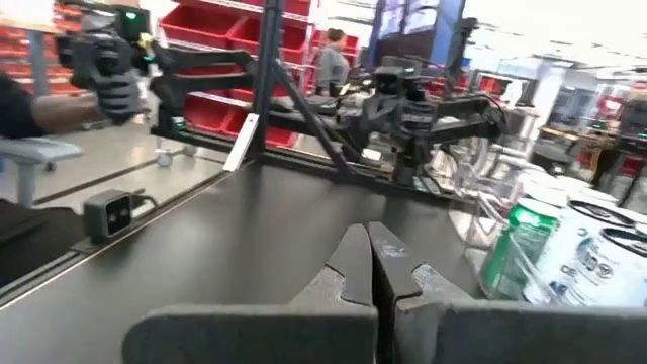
distance camera the spot at pixel [335, 183]
A: 41.0 inches B: 25.8 inches C: 65.3 inches D: 103.8 inches
B
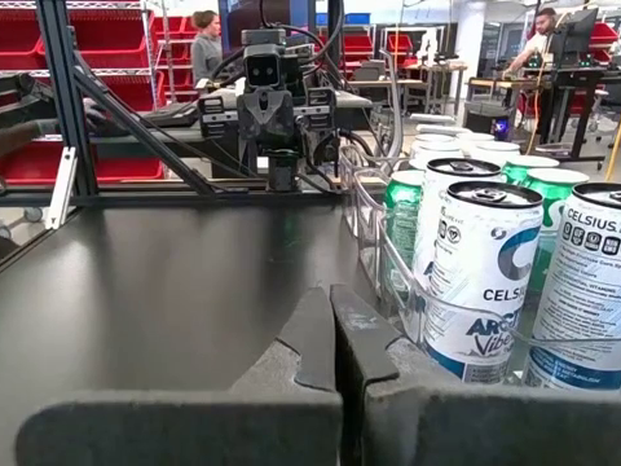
distance camera the spot at pixel [448, 339]
A: 16.3 inches B: 25.2 inches C: 10.5 inches D: 38.9 inches
C
